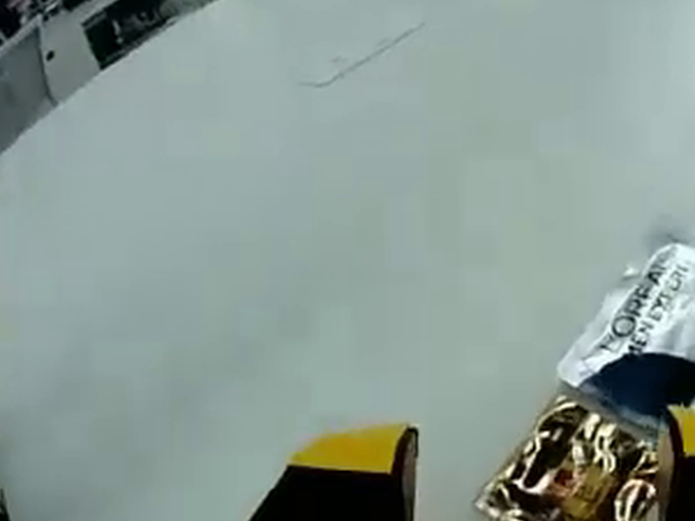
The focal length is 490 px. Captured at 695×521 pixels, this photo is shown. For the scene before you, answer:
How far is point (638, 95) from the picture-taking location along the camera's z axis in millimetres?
306

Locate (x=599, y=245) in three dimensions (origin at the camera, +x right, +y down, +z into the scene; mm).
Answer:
(135, -6, 240)

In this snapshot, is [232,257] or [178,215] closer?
[232,257]

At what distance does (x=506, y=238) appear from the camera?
0.266 m

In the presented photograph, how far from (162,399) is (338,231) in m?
0.158

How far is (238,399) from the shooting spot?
26.1 centimetres

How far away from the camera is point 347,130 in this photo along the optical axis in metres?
0.393

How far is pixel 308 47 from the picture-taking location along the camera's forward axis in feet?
1.784

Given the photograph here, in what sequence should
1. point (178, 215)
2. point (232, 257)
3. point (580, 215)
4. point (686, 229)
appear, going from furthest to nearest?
1. point (178, 215)
2. point (232, 257)
3. point (580, 215)
4. point (686, 229)

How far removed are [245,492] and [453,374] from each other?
0.123m

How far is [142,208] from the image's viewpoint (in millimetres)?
428

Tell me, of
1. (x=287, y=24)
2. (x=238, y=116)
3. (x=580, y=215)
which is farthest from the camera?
(x=287, y=24)

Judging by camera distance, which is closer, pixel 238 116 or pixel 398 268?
pixel 398 268

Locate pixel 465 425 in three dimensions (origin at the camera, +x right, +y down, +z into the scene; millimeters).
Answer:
(49, 75, 208)

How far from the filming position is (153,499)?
23.8 cm

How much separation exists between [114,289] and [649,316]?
1.222 feet

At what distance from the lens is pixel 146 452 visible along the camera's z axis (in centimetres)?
25.9

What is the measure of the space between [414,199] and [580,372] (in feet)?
0.521

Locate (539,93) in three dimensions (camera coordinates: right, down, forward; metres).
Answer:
(0.147, -0.132, 0.345)

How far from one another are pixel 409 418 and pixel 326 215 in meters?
0.157

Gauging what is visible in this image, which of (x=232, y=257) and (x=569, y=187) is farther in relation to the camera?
(x=232, y=257)

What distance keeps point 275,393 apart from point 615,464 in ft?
0.556

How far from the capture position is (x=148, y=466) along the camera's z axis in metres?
0.252
